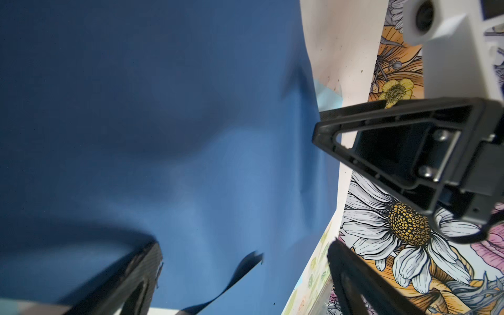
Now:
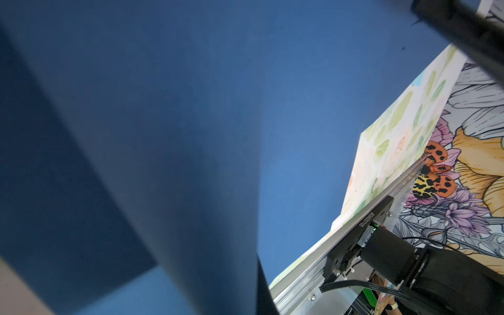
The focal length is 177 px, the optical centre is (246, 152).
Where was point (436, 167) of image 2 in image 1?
hidden
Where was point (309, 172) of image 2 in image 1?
out of view
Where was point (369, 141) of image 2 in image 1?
out of view
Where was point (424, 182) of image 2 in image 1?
hidden
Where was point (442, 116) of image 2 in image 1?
[338, 235]
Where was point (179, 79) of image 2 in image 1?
out of view
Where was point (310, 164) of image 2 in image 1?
out of view
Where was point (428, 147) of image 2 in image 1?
hidden
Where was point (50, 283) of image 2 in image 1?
out of view
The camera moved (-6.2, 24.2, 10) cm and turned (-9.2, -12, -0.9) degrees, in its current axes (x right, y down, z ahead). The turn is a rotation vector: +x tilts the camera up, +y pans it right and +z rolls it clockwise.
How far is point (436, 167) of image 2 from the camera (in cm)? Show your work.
Match in image 1: hidden, so can't triangulate
Estimated depth ≈ 44.9 cm
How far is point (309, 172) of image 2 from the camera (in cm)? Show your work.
Match in image 1: out of view, so can't triangulate
Estimated depth ≈ 13.0 cm
